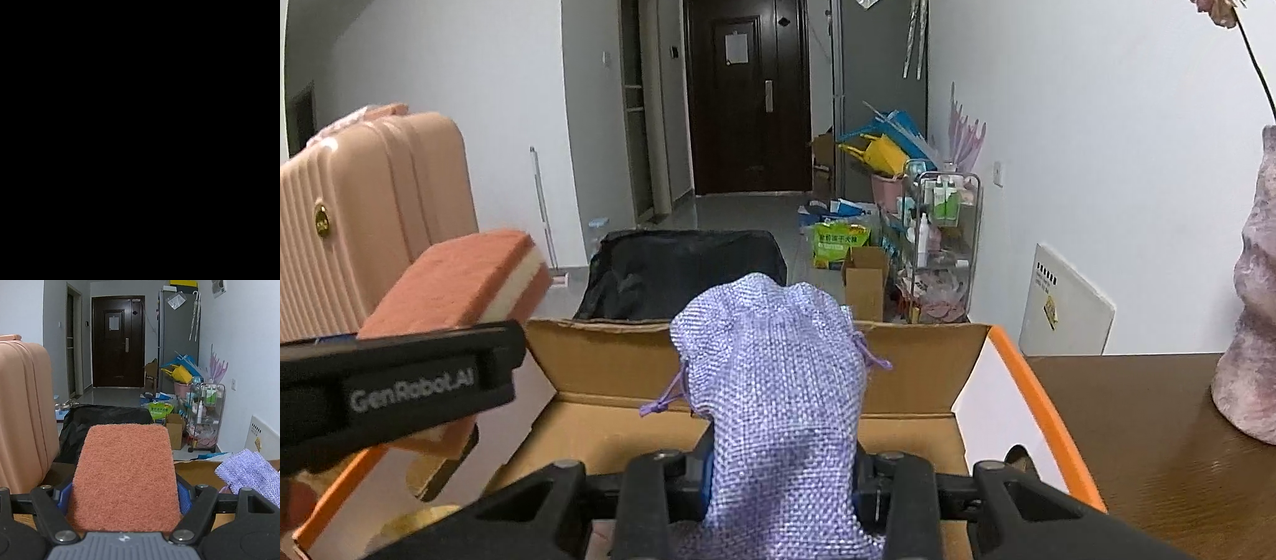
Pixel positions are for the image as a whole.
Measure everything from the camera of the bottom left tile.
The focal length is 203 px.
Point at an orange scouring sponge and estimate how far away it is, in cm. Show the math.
Pixel: (124, 477)
Edges: (73, 478), (176, 478)
Apparent span = 176 − 73 = 103 px
Actual span ≈ 6.6 cm
Depth = focal length × actual span / apparent span = 203 × 6.6 / 103 = 13.0 cm
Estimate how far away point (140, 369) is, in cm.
439.3
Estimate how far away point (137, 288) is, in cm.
363.8
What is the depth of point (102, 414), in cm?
108.2
